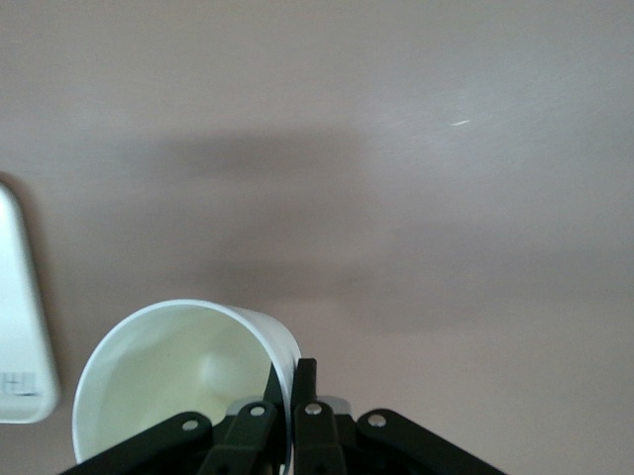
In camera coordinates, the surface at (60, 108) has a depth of 28 centimetres.
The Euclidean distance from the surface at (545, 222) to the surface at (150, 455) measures 28 centimetres.
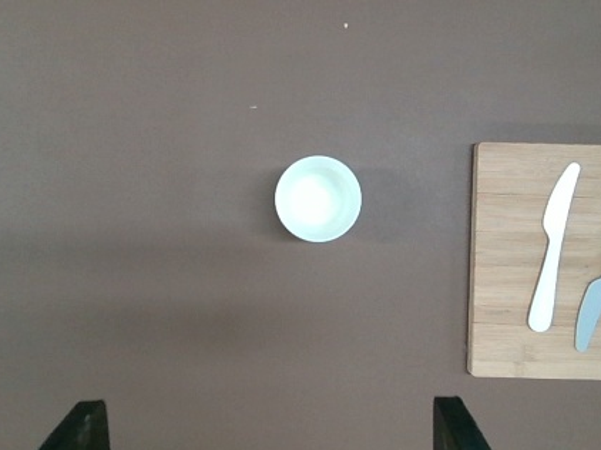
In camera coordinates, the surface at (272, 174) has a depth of 57 centimetres.
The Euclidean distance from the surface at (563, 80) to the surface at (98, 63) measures 48 centimetres.
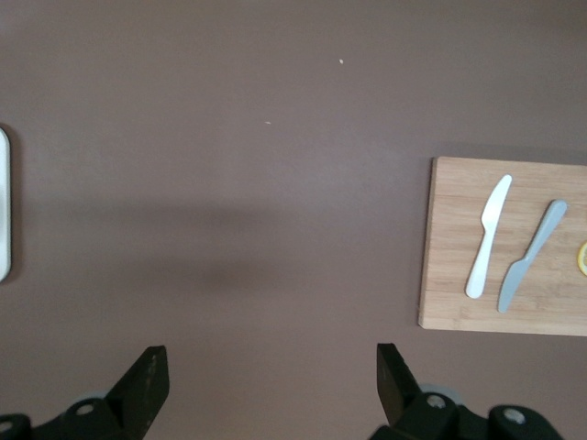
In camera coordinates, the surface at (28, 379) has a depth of 49 centimetres.
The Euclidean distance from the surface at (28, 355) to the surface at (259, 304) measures 33 centimetres.
